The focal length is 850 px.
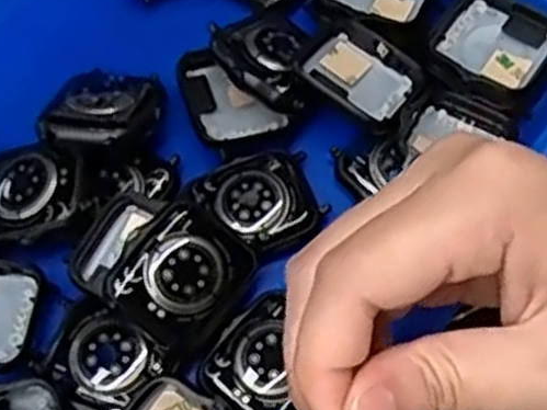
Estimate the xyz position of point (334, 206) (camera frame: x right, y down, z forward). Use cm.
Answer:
(2.1, 0.1, 28.9)

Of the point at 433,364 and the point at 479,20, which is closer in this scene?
the point at 433,364

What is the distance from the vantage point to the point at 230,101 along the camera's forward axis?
0.313 metres

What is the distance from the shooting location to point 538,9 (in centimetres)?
30.2

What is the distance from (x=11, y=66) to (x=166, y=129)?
0.071 m

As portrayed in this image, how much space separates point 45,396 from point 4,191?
7.0 centimetres

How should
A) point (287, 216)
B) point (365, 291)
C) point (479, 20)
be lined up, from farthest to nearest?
point (479, 20), point (287, 216), point (365, 291)

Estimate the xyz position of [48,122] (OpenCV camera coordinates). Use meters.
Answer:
(-0.074, -0.027, 0.287)

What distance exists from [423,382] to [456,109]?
0.438 feet

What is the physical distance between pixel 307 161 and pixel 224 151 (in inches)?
1.14

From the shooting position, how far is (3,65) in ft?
1.093

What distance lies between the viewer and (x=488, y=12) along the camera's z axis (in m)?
0.312

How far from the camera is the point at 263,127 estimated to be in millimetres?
302

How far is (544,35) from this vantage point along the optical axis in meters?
0.302

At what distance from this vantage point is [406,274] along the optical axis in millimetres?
182

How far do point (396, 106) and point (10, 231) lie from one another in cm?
13.7

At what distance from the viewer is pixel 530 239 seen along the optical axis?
18.4 cm

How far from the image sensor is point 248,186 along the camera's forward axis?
287mm

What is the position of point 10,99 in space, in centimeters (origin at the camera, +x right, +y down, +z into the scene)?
(-9.8, -4.0, 32.8)

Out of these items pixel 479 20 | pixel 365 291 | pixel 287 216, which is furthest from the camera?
pixel 479 20

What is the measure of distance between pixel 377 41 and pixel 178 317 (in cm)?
12.4

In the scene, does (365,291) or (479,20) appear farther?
(479,20)

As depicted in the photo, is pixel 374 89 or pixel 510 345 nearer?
pixel 510 345
